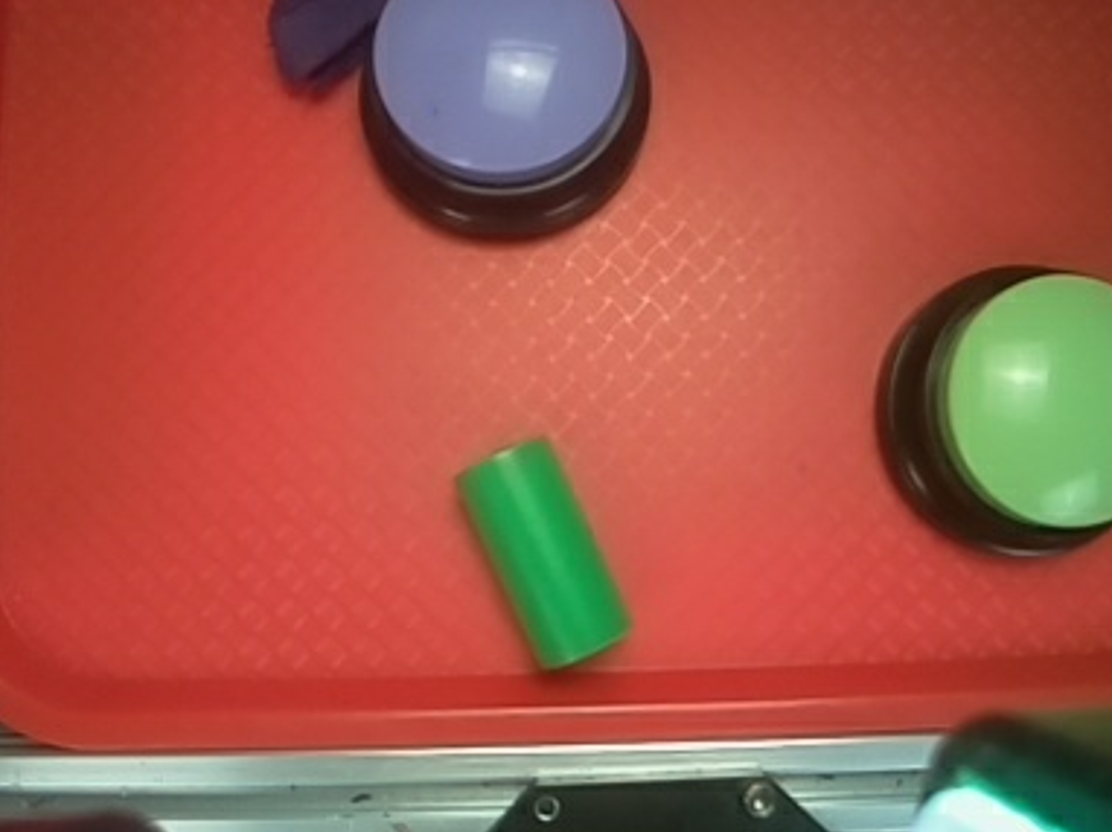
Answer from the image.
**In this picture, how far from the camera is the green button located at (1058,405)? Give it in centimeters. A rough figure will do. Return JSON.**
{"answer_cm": 27}

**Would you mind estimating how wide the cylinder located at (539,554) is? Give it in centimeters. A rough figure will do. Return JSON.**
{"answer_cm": 3}

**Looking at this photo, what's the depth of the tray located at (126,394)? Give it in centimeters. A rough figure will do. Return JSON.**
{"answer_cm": 29}

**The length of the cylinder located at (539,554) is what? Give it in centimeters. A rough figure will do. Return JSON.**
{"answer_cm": 6}

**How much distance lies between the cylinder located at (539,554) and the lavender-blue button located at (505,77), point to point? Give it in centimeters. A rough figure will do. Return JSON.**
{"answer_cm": 13}

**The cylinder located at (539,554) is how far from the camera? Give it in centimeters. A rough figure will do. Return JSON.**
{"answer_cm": 27}

